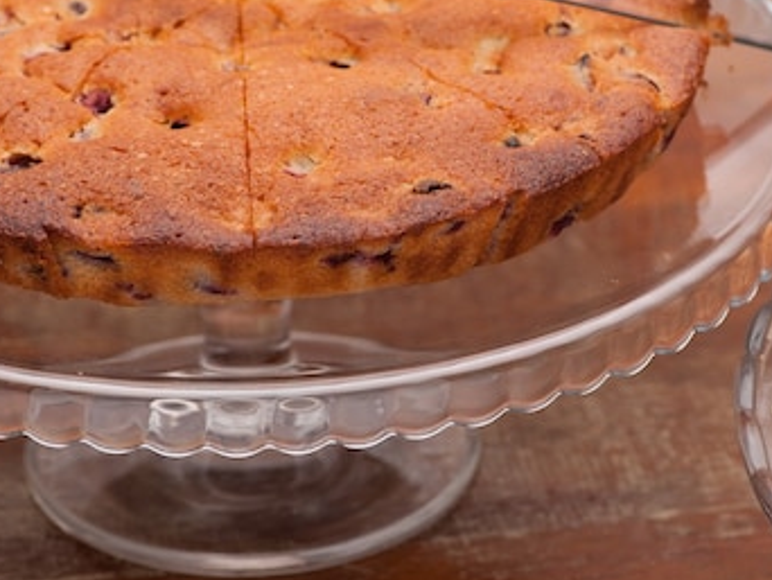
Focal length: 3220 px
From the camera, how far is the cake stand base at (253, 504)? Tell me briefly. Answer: The cake stand base at (253, 504) lies at roughly 0.994 m from the camera.
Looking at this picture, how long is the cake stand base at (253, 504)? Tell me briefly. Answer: The estimate for the length of the cake stand base at (253, 504) is 0.129 m.
